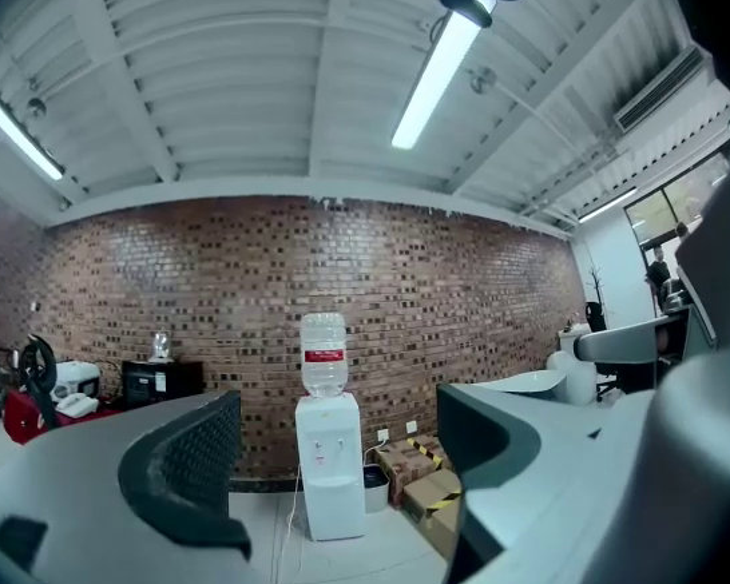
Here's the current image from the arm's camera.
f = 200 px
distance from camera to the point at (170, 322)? 110.7 centimeters
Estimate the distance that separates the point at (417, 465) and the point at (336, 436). 66.8 centimeters
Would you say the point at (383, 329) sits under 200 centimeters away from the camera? yes
